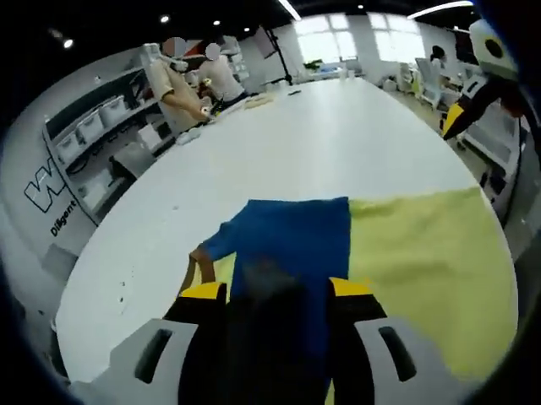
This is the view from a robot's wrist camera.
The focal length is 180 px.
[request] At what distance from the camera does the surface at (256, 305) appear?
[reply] Around 5.7 inches.
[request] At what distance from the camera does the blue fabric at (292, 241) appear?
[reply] Around 7.8 inches.
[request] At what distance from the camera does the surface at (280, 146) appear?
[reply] Around 16.2 inches.
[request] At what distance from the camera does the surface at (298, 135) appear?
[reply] Around 17.1 inches.
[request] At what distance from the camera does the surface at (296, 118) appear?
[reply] Around 21.9 inches.
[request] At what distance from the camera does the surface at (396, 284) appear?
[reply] Around 5.0 inches.
